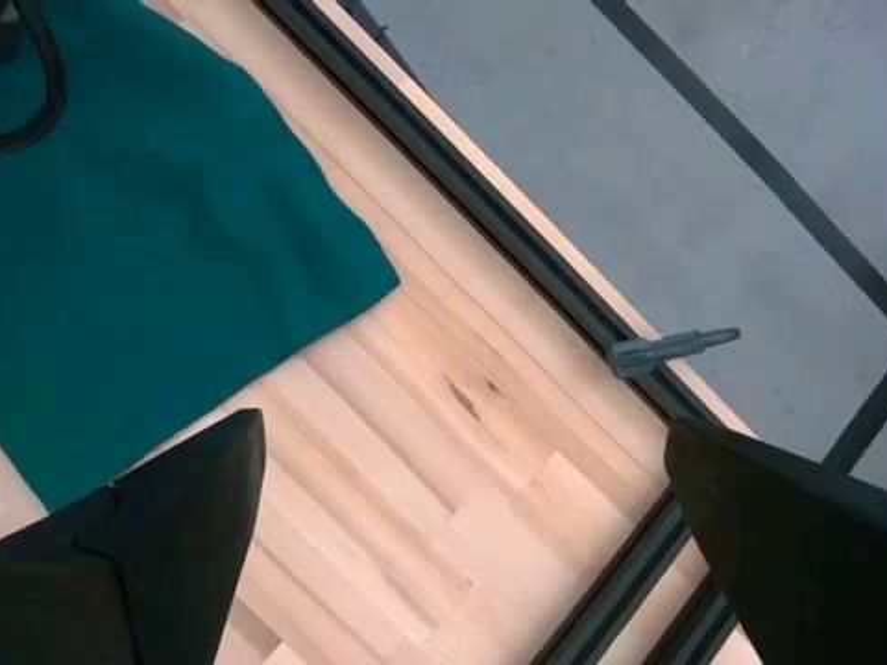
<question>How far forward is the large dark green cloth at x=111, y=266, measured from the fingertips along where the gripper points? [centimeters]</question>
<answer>roughly 23 cm</answer>
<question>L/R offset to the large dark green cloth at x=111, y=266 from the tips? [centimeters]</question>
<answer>17 cm left</answer>
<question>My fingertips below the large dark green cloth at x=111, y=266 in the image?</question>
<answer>yes</answer>
